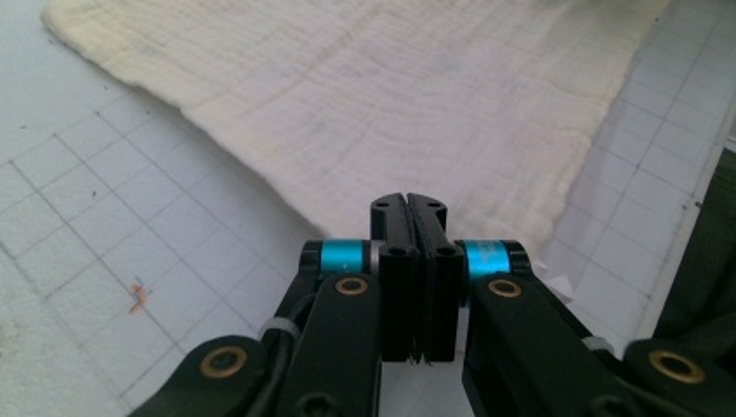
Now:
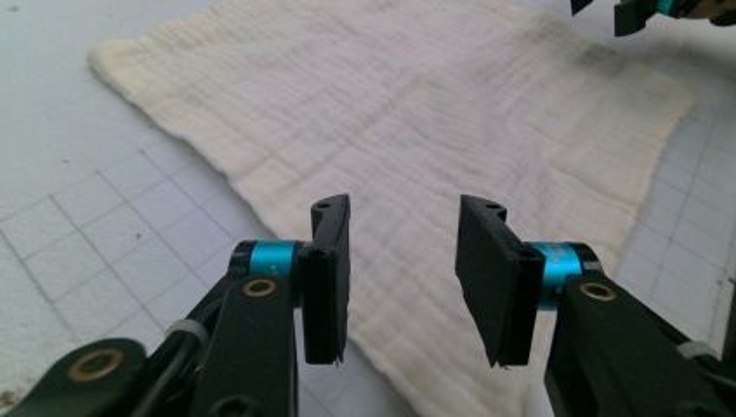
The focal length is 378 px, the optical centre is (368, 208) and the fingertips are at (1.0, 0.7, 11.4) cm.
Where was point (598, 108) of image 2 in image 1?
[570, 15]
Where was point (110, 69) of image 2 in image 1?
[64, 26]
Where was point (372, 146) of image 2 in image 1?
[327, 79]
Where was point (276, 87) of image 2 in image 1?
[231, 31]
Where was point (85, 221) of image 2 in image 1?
[44, 183]
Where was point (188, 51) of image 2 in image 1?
[140, 2]
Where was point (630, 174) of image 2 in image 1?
[602, 75]
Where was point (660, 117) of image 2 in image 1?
[638, 17]
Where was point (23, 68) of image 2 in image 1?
out of view
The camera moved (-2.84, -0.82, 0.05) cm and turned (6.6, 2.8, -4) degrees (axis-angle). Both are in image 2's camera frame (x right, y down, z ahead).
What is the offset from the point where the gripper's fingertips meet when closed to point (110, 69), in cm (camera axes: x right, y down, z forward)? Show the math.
In image 1: (64, 26)
Lens distortion: small
Without the rotation = (64, 26) rotated by (-6.6, -2.8, 4) degrees = (61, 50)
Disparity in x = 61 − 110 = -49 px
Pixels from centre = 61 − 368 = -307 px
Depth = (focal length × move right − pixels from centre × move ahead) ÷ disparity = (378 × (-2.84) − (-307) × 0.05) ÷ (-49) = (-1073.52 − (-15.35)) ÷ (-49) = -1058.17 ÷ (-49) = 21.6 cm
Right of the camera ≈ -14.9 cm
Down from the camera ≈ -8.1 cm
Offset = (right, down, depth) − fingertips = (-14.9, -8.1, 21.6) − (1.0, 0.7, 11.4) = (-15.9, -8.8, 10.2) cm
Would the fingertips close on that exact spot? no
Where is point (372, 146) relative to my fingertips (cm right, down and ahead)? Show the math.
In image 1: (327, 79)
Lens distortion: small
Without the rotation = (327, 79) rotated by (-6.6, -2.8, 4) degrees = (317, 122)
Disparity in x = 317 − 372 = -55 px
Pixels from centre = 317 − 368 = -51 px
Depth = (focal length × move right − pixels from centre × move ahead) ÷ disparity = (378 × (-2.84) − (-51) × 0.05) ÷ (-55) = (-1073.52 − (-2.55)) ÷ (-55) = -1070.97 ÷ (-55) = 19.5 cm
Right of the camera = (x − centre x) × depth ÷ focal length = (372 − 368) × 19.5 ÷ 378 = 0.2 cm
Down from the camera = (y − centre y) × depth ÷ focal length = (146 − 208) × 19.5 ÷ 378 = -3.2 cm
Offset = (right, down, depth) − fingertips = (0.2, -3.2, 19.5) − (1.0, 0.7, 11.4) = (-0.8, -3.9, 8.1) cm
Would the fingertips close on that exact spot? no
